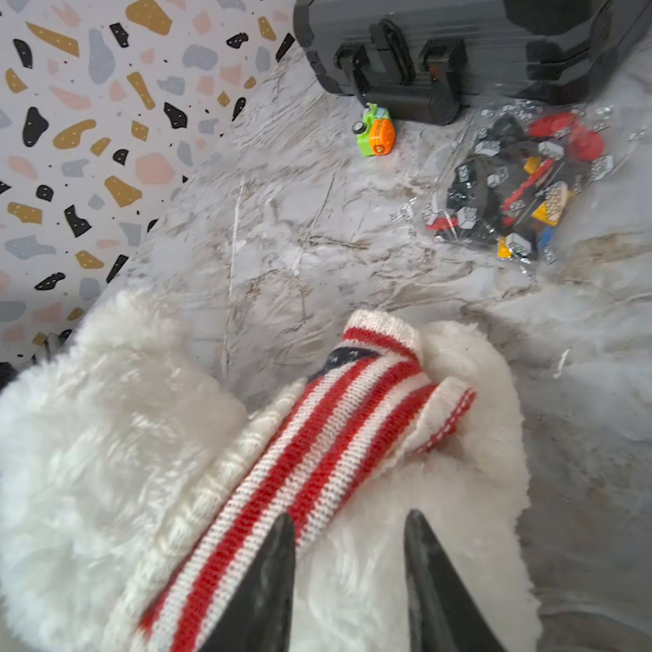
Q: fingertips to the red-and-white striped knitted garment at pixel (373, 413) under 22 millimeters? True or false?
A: False
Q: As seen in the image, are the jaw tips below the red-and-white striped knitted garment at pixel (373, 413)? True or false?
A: True
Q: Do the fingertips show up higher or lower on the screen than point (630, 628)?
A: Higher
